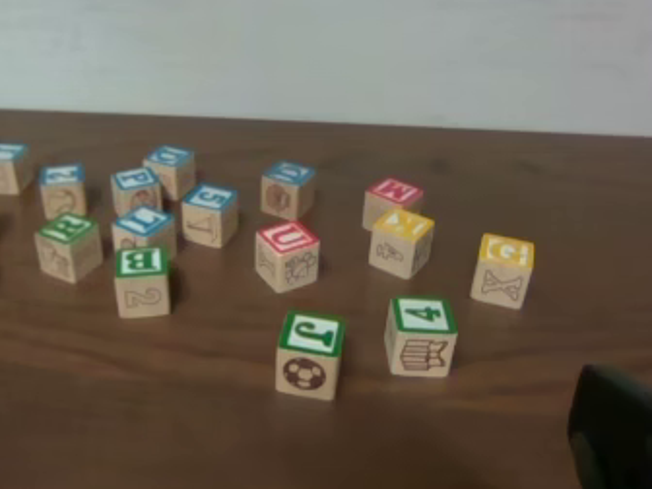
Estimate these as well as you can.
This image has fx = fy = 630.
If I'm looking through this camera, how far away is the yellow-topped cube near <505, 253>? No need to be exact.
0.37 m, roughly.

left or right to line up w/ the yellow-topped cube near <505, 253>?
From what I can see, right.

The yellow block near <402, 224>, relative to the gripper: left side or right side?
Right, I think.

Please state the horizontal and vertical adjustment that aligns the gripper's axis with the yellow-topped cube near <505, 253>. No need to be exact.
Go 0.16 m to the right and 0.11 m down.

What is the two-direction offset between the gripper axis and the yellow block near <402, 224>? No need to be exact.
Aligning the claw with the yellow block near <402, 224> in the tool frame takes 0.11 m to the right and 0.10 m down.

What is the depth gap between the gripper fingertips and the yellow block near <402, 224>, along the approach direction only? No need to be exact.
That'd be 0.29 m.

